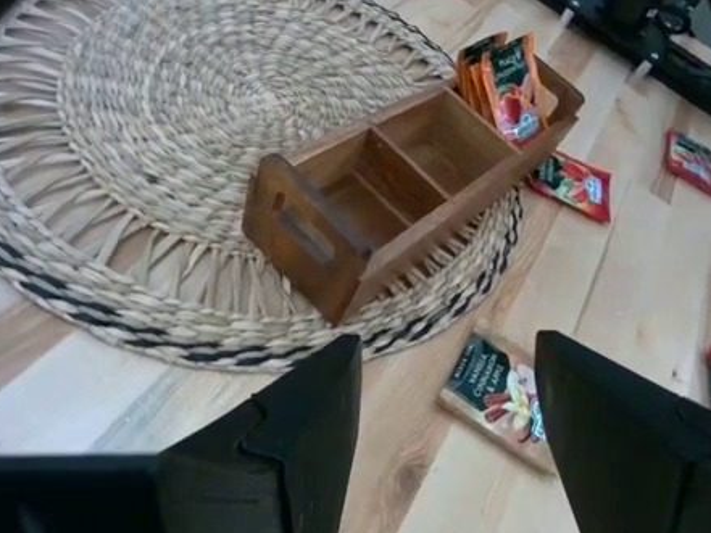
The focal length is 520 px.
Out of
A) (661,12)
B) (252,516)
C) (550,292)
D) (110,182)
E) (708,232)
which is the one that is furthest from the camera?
(661,12)

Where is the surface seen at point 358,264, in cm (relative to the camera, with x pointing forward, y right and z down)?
(23.6, 0.2, -0.1)

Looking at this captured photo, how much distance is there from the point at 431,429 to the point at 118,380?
0.493 feet

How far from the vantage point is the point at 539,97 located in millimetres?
366

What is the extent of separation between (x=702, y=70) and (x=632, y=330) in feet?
1.34

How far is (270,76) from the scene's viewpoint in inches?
14.75

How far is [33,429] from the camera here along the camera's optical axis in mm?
223

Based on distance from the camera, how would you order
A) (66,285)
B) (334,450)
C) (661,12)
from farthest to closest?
(661,12) → (66,285) → (334,450)

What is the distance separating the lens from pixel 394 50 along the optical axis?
0.44 meters

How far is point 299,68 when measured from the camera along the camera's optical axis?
1.274 ft

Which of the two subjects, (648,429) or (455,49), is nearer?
(648,429)

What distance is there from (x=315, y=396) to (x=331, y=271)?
178 mm

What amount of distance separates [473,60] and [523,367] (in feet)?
0.65

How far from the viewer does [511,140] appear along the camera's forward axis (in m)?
0.35

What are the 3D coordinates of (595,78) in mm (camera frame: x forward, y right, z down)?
(529, 254, -200)

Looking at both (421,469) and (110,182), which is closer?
(421,469)

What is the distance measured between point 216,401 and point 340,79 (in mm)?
257

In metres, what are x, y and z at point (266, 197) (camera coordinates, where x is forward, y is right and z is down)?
(0.260, -0.042, -0.034)

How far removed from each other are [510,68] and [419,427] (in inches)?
9.52

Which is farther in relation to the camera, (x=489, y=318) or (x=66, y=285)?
(x=489, y=318)

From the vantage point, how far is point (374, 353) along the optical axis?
0.921ft

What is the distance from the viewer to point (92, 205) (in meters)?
0.28

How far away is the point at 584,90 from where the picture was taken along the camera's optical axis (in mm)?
507
